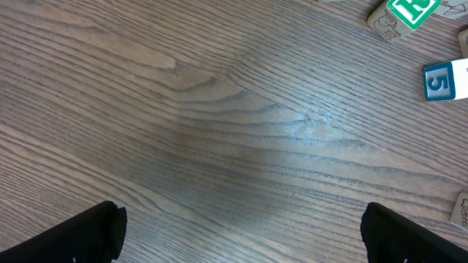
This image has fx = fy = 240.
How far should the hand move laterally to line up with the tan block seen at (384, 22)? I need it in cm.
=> 12.2 cm to the right
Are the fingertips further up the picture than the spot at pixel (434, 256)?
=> yes
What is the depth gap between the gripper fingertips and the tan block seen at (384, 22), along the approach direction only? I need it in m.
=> 0.141 m
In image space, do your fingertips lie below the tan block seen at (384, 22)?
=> yes
